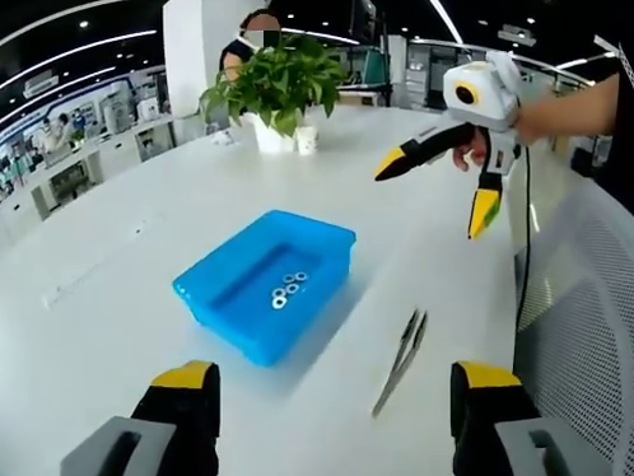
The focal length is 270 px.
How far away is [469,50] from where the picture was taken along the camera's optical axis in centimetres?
395.3

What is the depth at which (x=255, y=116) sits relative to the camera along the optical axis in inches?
27.39

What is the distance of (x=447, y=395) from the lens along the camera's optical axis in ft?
0.580

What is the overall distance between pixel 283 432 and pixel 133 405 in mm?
147

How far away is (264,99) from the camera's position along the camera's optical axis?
596 millimetres

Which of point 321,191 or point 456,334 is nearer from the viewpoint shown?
point 456,334

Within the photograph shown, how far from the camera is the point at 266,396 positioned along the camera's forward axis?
0.192 meters

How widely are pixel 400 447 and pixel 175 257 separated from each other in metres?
0.364

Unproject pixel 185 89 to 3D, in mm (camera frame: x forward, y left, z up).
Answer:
(2832, 1748, 1937)

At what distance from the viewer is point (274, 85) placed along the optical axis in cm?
57.0

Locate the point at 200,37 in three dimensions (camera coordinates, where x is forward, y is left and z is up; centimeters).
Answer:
(233.4, 143.5, 239.6)

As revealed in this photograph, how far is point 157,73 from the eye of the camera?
340.8 cm

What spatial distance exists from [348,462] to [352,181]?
0.489 metres

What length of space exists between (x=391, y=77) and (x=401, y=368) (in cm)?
194.0

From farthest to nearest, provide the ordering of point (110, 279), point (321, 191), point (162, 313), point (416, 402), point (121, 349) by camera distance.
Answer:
point (321, 191) > point (110, 279) > point (162, 313) > point (121, 349) > point (416, 402)

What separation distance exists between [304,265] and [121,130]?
11.373ft

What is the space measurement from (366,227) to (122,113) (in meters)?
3.740

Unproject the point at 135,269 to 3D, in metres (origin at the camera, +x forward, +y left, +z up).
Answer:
(0.337, 0.274, -0.044)

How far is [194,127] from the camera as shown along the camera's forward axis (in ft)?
9.957

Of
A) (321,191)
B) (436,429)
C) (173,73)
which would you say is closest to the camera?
(436,429)

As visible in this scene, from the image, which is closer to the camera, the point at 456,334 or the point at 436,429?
the point at 436,429

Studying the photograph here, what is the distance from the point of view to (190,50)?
2.483 m

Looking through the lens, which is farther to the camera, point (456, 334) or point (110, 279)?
point (110, 279)
